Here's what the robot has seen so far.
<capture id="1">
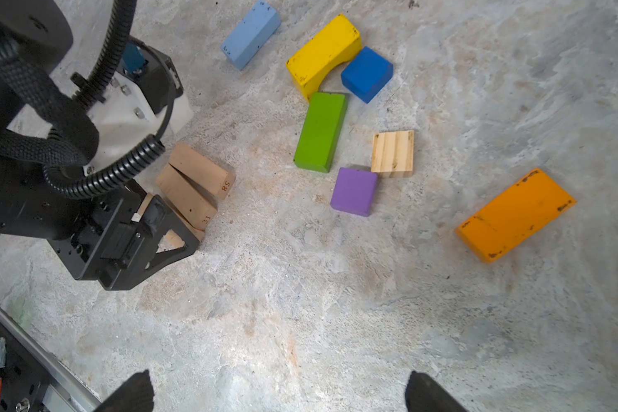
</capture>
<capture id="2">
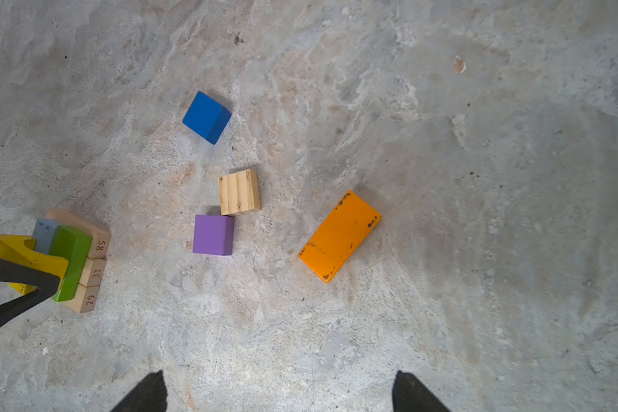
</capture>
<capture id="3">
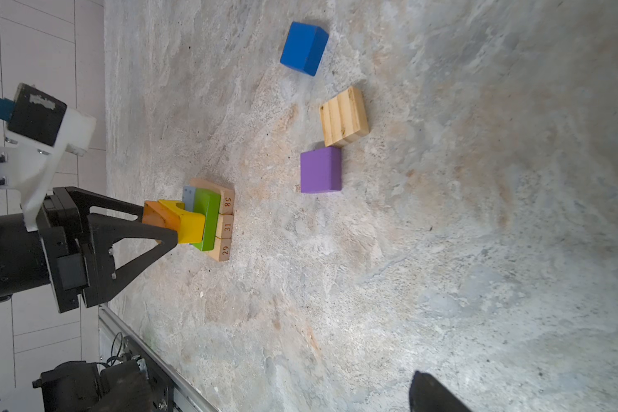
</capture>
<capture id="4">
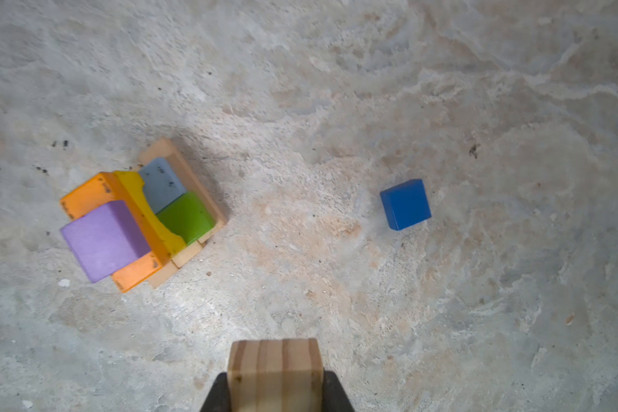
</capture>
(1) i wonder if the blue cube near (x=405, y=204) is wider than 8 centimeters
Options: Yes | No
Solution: No
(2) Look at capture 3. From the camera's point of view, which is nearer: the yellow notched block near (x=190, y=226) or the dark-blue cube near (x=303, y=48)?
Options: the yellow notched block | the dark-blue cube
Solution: the dark-blue cube
